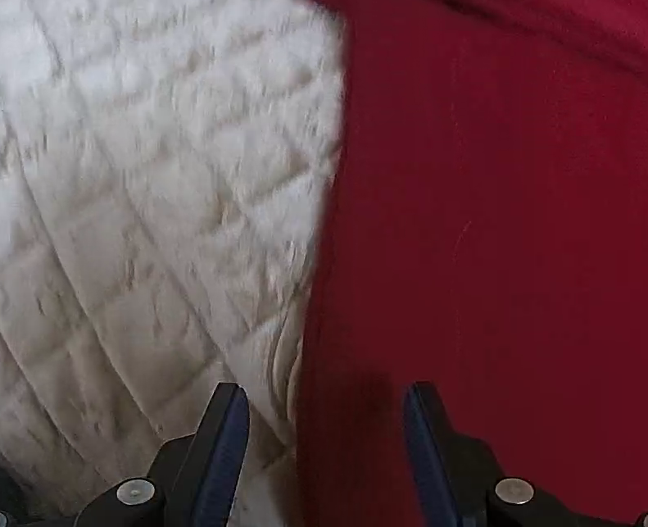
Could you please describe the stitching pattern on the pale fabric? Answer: The pale fabric is quilted with crossing diagonal lines that form diamond shapes.
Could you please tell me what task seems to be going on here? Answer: The gripper may be about to handle or arrange the red cloth on the quilted surface, though the exact task isn't clear.
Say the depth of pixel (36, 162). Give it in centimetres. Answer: ~15.9 centimeters
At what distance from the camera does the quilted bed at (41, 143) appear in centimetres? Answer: ~16.2 centimeters
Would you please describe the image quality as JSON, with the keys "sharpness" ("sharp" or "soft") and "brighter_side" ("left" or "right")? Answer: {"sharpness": "soft", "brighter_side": "left"}
